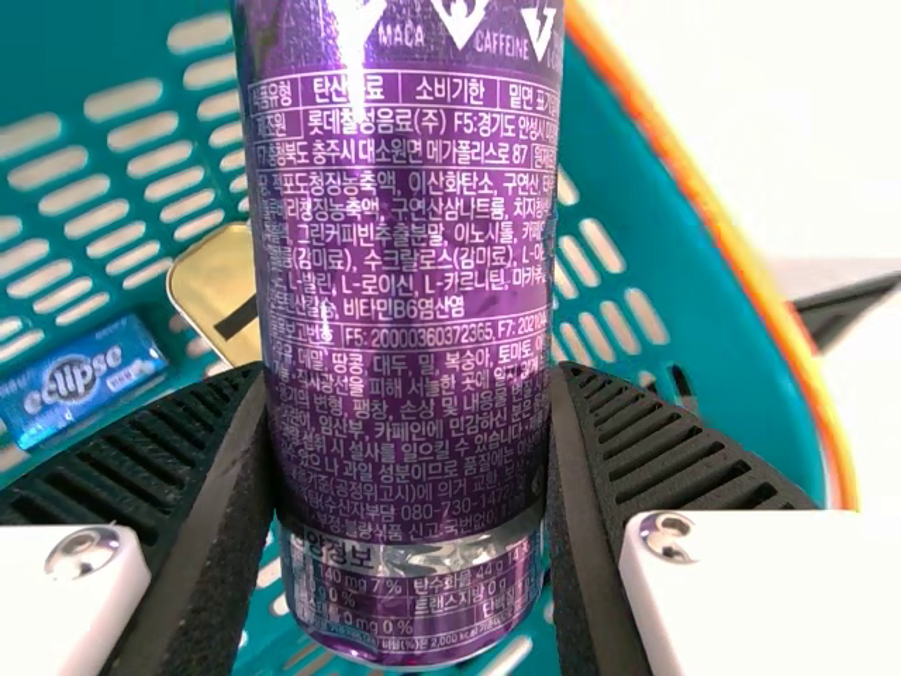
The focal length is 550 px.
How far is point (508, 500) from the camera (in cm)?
10.0
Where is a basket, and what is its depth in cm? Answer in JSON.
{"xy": [123, 155], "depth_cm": 20.5}
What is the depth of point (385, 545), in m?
0.094
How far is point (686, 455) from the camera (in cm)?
8.8
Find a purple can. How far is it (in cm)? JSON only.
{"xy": [401, 119], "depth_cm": 8.0}
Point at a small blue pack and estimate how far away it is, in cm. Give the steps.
Position in the image: (66, 386)
Endpoints: (60, 348), (95, 410)
Span in the image = √((95 − 60)² + (410 − 348)²) = 71 px
Physical span ≈ 3.5 cm
Depth = focal length × physical span ÷ span in the image = 550 × 3.5 ÷ 71 = 27.1 cm
